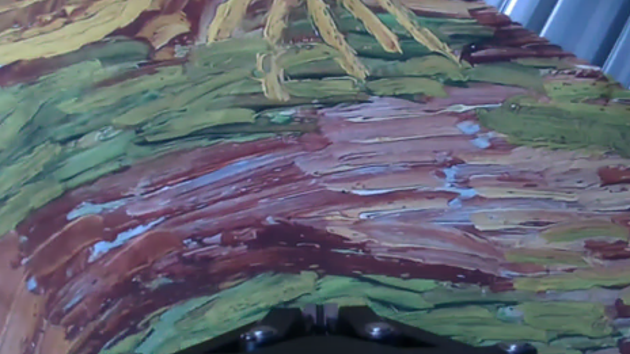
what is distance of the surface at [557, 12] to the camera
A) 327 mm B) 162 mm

A

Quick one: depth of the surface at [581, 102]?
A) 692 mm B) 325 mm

B

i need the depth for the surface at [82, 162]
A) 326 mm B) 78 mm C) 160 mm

A

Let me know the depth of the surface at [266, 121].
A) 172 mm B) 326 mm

B

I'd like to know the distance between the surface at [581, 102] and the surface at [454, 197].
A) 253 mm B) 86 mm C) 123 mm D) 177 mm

B

